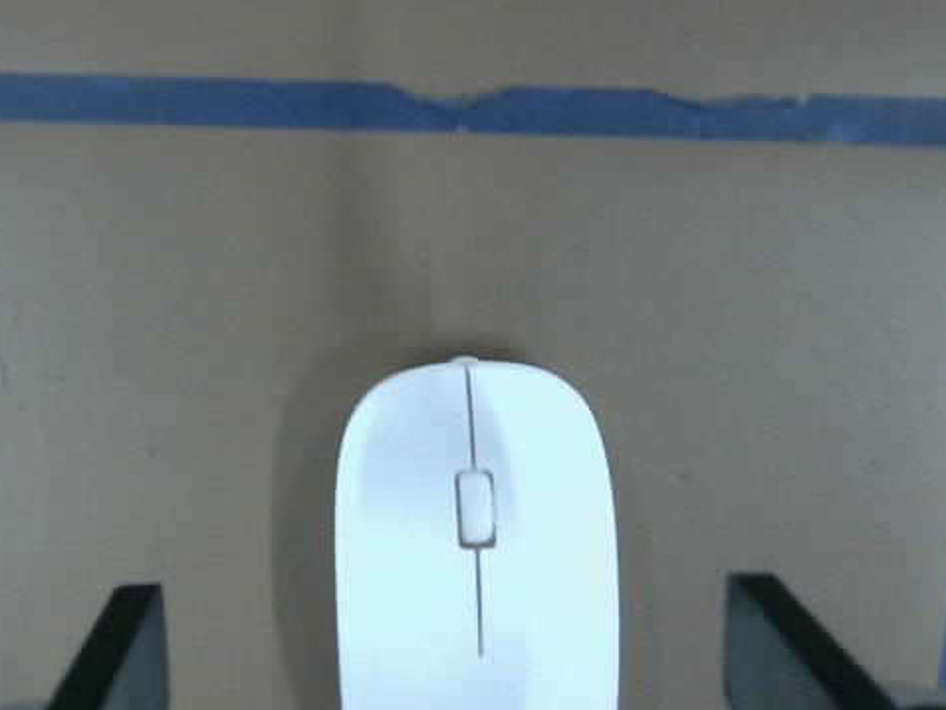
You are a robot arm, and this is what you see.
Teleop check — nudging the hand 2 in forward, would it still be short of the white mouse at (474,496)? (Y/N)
N
